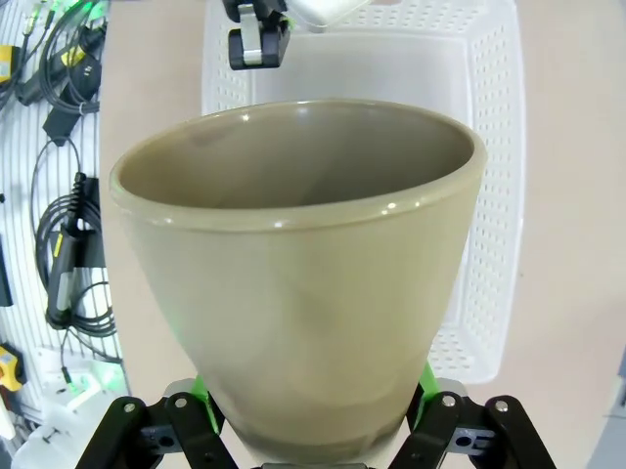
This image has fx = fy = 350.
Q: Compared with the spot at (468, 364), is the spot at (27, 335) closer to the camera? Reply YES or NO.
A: NO.
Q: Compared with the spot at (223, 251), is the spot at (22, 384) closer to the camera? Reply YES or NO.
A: NO.
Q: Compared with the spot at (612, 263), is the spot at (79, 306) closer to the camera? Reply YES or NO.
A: NO.
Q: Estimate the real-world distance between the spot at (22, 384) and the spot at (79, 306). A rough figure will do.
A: 31 centimeters.
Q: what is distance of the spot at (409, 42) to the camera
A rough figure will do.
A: 27 centimeters.
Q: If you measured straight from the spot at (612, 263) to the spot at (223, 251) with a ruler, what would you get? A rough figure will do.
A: 40 centimeters.
